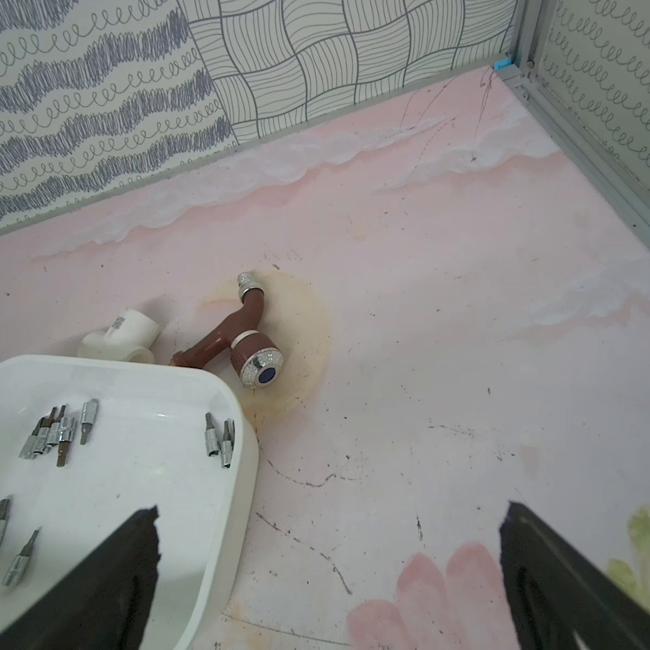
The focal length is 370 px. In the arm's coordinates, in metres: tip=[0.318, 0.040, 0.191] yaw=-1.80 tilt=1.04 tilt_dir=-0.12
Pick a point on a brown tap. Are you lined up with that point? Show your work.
Brown tap: pixel (242, 337)
Spot straight below the gripper: (377, 551)
Gap right in the image ≈ -0.097 m
Gap up in the image ≈ 0.140 m
Image right, in the arm's axes = (cos(yaw), sin(yaw)) = (cos(-1.80), sin(-1.80)) = (-0.227, -0.974)
Image up, in the arm's axes = (-sin(yaw), cos(yaw)) = (0.974, -0.227)
Move = gap right · image right + gap up · image up = -0.097 · (-0.227, -0.974) + 0.140 · (0.974, -0.227) = (0.158, 0.063) m
Goal = tip + move = (0.318, 0.040) + (0.158, 0.063) = (0.476, 0.103) m
Length of the move = √(0.158² + 0.063²) = 0.170 m
Lined up (within 0.02 m)? 0.170 ≥ 0.02, so no
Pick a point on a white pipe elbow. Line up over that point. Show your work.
White pipe elbow: pixel (120, 337)
Spot straight below the gripper: (377, 551)
Gap right in the image ≈ -0.212 m
Gap up in the image ≈ 0.150 m
Image right, in the arm's axes = (cos(yaw), sin(yaw)) = (cos(-1.80), sin(-1.80)) = (-0.227, -0.974)
Image up, in the arm's axes = (-sin(yaw), cos(yaw)) = (0.974, -0.227)
Move = gap right · image right + gap up · image up = -0.212 · (-0.227, -0.974) + 0.150 · (0.974, -0.227) = (0.194, 0.172) m
Goal = tip + move = (0.318, 0.040) + (0.194, 0.172) = (0.512, 0.212) m
Length of the move = √(0.194² + 0.172²) = 0.259 m
Lined up before moving (within 0.02 m)? 0.259 ≥ 0.02, so no
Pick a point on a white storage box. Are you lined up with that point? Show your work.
White storage box: pixel (124, 479)
Spot straight below the gripper: (377, 551)
Gap right in the image ≈ -0.200 m
Gap up in the image ≈ 0.047 m
Image right, in the arm's axes = (cos(yaw), sin(yaw)) = (cos(-1.80), sin(-1.80)) = (-0.227, -0.974)
Image up, in the arm's axes = (-sin(yaw), cos(yaw)) = (0.974, -0.227)
Move = gap right · image right + gap up · image up = -0.200 · (-0.227, -0.974) + 0.047 · (0.974, -0.227) = (0.091, 0.184) m
Goal = tip + move = (0.318, 0.040) + (0.091, 0.184) = (0.409, 0.224) m
Length of the move = √(0.091² + 0.184²) = 0.205 m
Lined up (within 0.02 m)? 0.205 ≥ 0.02, so no
